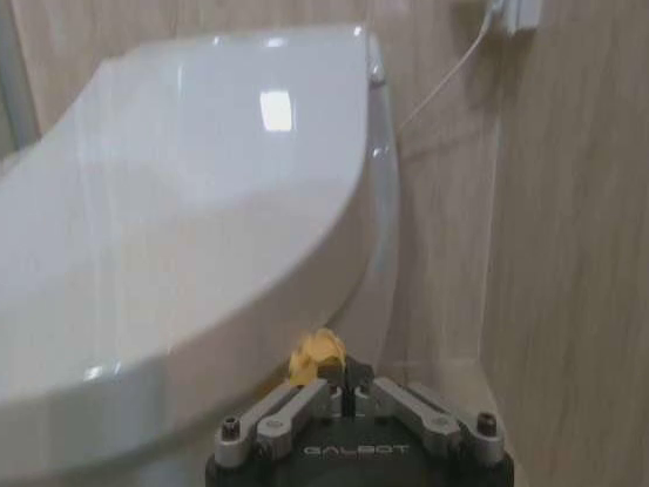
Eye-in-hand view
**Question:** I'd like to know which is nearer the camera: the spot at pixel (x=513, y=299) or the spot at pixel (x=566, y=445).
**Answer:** the spot at pixel (x=566, y=445)

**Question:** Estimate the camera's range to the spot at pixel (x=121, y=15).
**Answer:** 77.5 cm

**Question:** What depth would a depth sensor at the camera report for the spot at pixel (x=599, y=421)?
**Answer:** 44.4 cm

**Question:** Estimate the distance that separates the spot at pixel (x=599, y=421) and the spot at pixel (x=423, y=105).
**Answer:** 49.9 cm

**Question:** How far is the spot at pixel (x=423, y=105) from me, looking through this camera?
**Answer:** 75.2 cm

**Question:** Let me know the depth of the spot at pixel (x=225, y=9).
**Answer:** 76.6 cm

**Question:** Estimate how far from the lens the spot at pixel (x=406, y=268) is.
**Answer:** 80.3 cm

